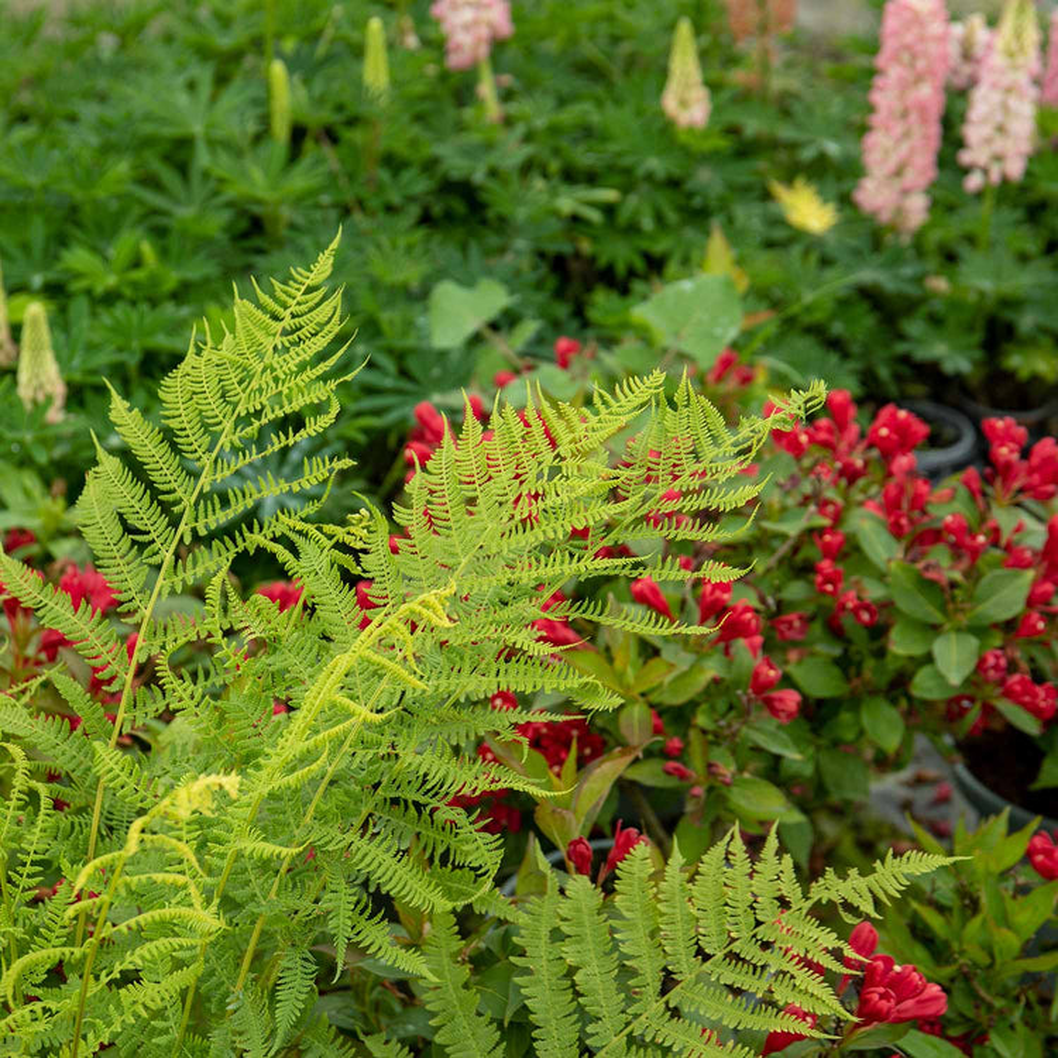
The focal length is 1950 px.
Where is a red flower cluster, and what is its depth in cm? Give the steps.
Location: (562, 741)
Edge pixels: (480, 751), (605, 746)
Apparent span = √((605 - 480)² + (751 - 746)²) = 125 px
True span ≈ 7.8 cm
Distance from the camera = focal length · true span / apparent span = 1950 · 7.8 / 125 = 121.7 cm
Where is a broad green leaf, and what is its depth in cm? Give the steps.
Location: (694, 316)
Edge pixels: (632, 319), (741, 315)
Apparent span = √((741 - 632)² + (319 - 315)²) = 109 px
True span ≈ 8.6 cm
Distance from the camera = focal length · true span / apparent span = 1950 · 8.6 / 109 = 153.9 cm
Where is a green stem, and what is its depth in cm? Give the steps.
Location: (986, 217)
Edge pixels: (982, 253), (990, 184)
Apparent span = √((990 - 982)² + (253 - 184)²) = 69 px
True span ≈ 7.1 cm
Distance from the camera = focal length · true span / apparent span = 1950 · 7.1 / 69 = 200.7 cm
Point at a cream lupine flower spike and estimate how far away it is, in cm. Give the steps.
Location: (40, 366)
Edge pixels: (30, 302), (47, 421)
Apparent span = √((47 - 30)² + (421 - 302)²) = 120 px
True span ≈ 9.0 cm
Distance from the camera = focal length · true span / apparent span = 1950 · 9.0 / 120 = 146.2 cm
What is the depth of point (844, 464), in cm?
133.9
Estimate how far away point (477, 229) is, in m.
1.897
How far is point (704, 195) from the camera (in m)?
1.944
